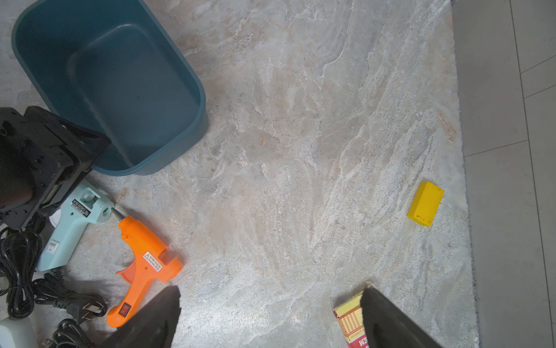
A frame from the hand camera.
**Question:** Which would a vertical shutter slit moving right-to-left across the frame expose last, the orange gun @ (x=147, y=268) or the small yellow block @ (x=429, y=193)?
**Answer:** the orange gun

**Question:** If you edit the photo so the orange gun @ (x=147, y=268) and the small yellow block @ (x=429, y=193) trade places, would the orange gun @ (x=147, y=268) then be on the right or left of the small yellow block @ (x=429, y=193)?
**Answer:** right

